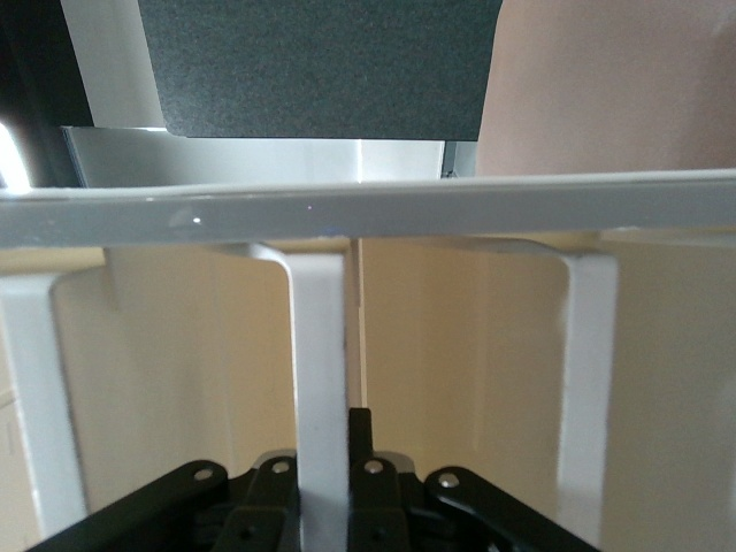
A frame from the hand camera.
<question>What is the distance between the camera and the white handle post at 321,380?
[A] 106 millimeters [B] 152 millimeters [C] 74 millimeters [D] 52 millimeters</question>
<answer>[A] 106 millimeters</answer>
<question>What's the z-distance of point 96,442 from the camera?
[A] 31 millimeters [B] 116 millimeters [C] 225 millimeters [D] 60 millimeters</question>
<answer>[B] 116 millimeters</answer>
<question>What's the distance from my viewpoint to point 501,196?
[A] 96 millimeters [B] 57 millimeters</question>
<answer>[A] 96 millimeters</answer>
<question>How far away from the viewer does point 5,200 sit?
[A] 312 millimeters [B] 97 millimeters [C] 174 millimeters</question>
<answer>[B] 97 millimeters</answer>
<question>Give me the direct distance from the white handle post at 321,380 to point 96,442.
[A] 189 millimeters [B] 64 millimeters [C] 110 millimeters [D] 37 millimeters</question>
<answer>[B] 64 millimeters</answer>
<question>Estimate the distance from the camera to point 145,490.
[A] 63 millimeters [B] 38 millimeters [C] 106 millimeters [D] 22 millimeters</question>
<answer>[C] 106 millimeters</answer>
